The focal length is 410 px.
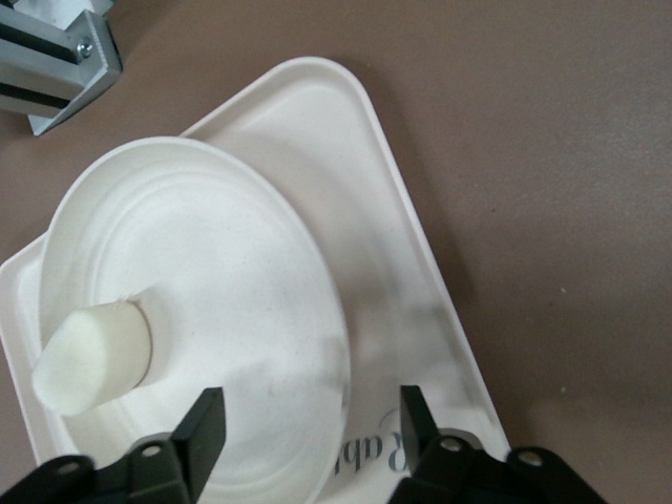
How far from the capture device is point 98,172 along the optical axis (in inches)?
8.10

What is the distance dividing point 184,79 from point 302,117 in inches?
3.15

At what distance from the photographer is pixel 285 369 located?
19.9 cm

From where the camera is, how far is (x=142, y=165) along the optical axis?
20.4cm

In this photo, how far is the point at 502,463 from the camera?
10.8 cm

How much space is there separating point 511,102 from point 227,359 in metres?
0.177

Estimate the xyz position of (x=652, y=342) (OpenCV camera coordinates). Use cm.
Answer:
(11.0, 3.1, 14.1)

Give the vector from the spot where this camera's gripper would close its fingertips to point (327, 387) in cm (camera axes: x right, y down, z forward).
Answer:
(0.5, 0.3, 2.6)

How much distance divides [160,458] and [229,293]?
0.351 feet

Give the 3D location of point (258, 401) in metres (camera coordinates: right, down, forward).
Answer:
(-0.041, 0.075, 0.206)

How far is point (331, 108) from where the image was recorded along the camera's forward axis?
0.180m

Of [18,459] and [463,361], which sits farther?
[18,459]

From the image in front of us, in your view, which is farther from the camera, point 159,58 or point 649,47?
point 159,58

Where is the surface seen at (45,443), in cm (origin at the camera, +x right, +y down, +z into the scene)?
(-19.7, 12.8, 27.0)

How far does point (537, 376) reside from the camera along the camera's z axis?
0.158m

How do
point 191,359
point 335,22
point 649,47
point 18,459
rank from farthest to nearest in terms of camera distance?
point 18,459
point 191,359
point 335,22
point 649,47

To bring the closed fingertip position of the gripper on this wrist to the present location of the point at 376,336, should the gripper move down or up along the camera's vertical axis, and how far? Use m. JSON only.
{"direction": "up", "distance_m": 0.023}

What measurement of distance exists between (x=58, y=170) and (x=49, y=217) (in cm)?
3.3

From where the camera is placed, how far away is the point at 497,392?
16.4cm

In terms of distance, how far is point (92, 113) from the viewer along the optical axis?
249 millimetres

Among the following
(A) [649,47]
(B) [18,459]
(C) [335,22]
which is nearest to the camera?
(A) [649,47]

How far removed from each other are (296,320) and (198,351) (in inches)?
2.52

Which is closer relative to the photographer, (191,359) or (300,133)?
(300,133)

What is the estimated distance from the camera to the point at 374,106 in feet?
0.574

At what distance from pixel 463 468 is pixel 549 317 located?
3.09 inches

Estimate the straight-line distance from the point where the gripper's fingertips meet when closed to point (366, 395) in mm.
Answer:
32

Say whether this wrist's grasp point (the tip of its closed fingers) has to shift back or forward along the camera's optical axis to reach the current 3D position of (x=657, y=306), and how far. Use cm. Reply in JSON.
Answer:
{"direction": "back", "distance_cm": 2.4}
